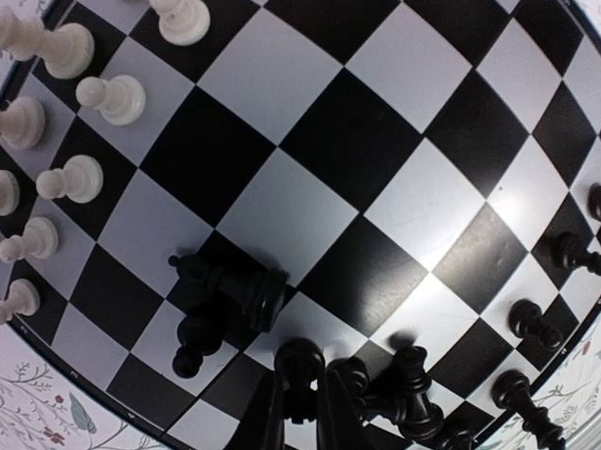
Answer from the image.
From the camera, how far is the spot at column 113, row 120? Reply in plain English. Roughly 8.4 cm from the viewpoint.
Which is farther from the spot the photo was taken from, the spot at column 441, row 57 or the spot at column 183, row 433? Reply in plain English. Farther: the spot at column 183, row 433
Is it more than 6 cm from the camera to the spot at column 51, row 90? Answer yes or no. Yes.
